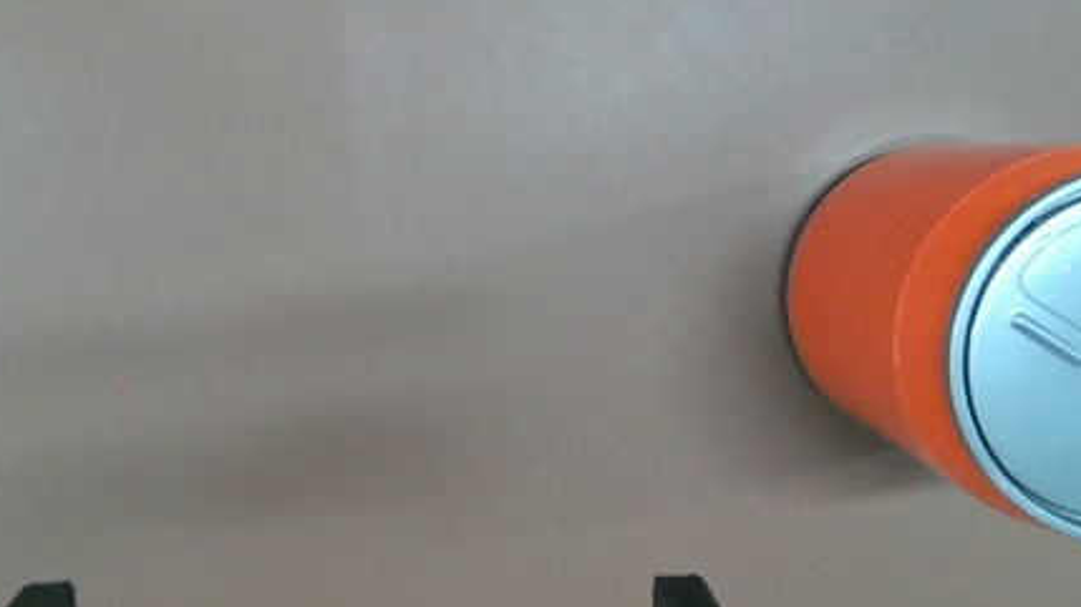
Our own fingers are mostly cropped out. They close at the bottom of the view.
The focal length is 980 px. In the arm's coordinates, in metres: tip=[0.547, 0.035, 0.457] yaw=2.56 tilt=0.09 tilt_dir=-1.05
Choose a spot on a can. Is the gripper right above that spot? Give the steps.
Can: pixel (1016, 308)
Where the gripper would land: (468, 277)
Offset right in the image ≈ 0.239 m
Offset up in the image ≈ 0.009 m (measured parallel to the ground, though from here the point appears below the landing spot)
Image right, in the arm's axes = (cos(yaw), sin(yaw)) = (cos(2.56), sin(2.56)) = (-0.836, 0.549)
Image up, in the arm's axes = (-sin(yaw), cos(yaw)) = (-0.549, -0.836)
Move = offset right × image right + offset up × image up = 0.239 × (-0.836, 0.549) + 0.009 × (-0.549, -0.836) = (-0.205, 0.124) m
Target = tip + move = (0.547, 0.035) + (-0.205, 0.124) = (0.342, 0.159) m
Length of the move = √((-0.205)² + 0.124²) = 0.240 m
Lined up (within 0.02 m)? 0.240 ≥ 0.02, so no
